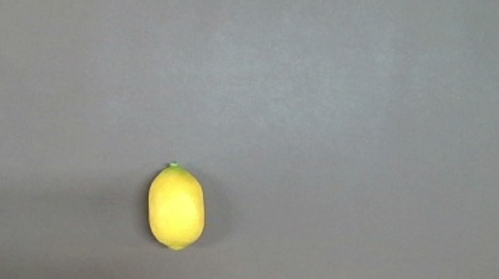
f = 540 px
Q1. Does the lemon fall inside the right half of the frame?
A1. no

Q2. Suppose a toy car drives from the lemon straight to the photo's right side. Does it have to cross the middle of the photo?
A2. yes

